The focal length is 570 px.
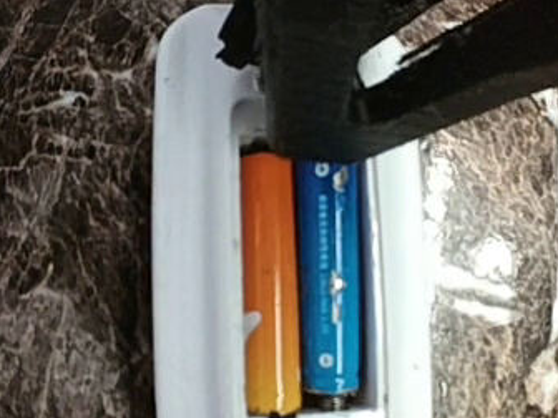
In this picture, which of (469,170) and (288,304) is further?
(469,170)

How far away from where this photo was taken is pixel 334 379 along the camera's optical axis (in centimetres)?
8.9

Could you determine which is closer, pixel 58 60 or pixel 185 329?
pixel 185 329

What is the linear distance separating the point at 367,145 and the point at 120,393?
0.063m

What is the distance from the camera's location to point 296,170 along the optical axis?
95 millimetres

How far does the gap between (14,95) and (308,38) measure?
0.248ft

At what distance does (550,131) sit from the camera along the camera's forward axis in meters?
0.129

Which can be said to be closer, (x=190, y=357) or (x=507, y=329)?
(x=190, y=357)

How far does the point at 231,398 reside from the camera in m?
0.083

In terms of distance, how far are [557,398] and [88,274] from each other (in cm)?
10.5

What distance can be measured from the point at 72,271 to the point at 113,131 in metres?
0.028

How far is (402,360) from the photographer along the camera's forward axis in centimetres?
9.1

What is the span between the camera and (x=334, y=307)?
9.0 centimetres

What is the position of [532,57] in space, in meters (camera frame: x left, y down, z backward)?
(-0.027, -0.016, -0.056)

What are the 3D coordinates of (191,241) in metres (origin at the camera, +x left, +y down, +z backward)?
(0.014, 0.005, -0.090)

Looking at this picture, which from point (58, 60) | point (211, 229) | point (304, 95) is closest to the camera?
point (304, 95)

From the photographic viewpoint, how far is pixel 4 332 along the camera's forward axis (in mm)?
97

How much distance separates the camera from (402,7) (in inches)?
2.90

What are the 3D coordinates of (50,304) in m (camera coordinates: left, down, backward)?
(0.043, 0.018, -0.100)

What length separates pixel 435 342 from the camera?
0.370 feet

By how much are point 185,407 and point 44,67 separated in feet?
0.241

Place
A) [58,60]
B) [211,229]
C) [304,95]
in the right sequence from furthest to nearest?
1. [58,60]
2. [211,229]
3. [304,95]

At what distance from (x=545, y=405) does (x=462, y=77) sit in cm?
8.8
